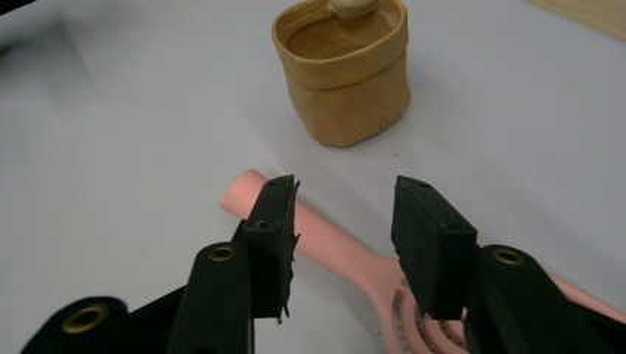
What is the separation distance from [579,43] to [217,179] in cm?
28.9

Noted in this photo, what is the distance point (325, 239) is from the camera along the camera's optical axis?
170mm

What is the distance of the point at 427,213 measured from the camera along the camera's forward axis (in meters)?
0.08

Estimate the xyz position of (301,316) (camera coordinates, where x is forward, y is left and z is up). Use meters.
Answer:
(0.177, 0.006, -0.077)

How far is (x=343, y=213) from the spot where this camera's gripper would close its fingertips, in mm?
93

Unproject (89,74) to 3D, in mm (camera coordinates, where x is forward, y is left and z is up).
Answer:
(320, 224, 103)

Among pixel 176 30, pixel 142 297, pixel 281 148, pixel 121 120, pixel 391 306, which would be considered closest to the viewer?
pixel 391 306

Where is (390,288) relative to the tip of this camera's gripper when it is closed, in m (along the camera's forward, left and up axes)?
(0.041, -0.028, -0.047)

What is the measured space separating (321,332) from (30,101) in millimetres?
352

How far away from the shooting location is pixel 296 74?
0.18 m

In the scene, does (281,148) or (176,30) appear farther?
(176,30)

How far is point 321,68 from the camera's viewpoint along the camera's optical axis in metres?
0.17

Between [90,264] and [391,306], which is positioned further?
[90,264]

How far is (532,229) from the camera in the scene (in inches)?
7.08

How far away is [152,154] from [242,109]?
3.12 inches

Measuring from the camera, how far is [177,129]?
0.863 ft

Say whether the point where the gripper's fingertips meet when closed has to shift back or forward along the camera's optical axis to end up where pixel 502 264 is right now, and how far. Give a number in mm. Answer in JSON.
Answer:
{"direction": "back", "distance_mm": 48}

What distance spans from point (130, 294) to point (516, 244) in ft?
0.76

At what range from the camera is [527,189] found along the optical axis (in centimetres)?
19.2

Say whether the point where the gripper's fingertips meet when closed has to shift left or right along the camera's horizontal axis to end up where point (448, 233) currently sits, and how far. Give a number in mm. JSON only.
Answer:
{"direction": "right", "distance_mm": 20}

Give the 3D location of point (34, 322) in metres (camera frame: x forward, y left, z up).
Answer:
(0.200, 0.174, -0.091)

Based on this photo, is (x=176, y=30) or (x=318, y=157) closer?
(x=318, y=157)

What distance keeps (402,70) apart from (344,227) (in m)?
0.10

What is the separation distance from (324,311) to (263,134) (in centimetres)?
13.4

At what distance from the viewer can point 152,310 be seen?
0.208 ft

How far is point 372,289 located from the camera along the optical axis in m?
0.15

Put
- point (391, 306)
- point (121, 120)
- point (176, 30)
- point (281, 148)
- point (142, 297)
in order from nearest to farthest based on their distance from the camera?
1. point (391, 306)
2. point (142, 297)
3. point (281, 148)
4. point (121, 120)
5. point (176, 30)
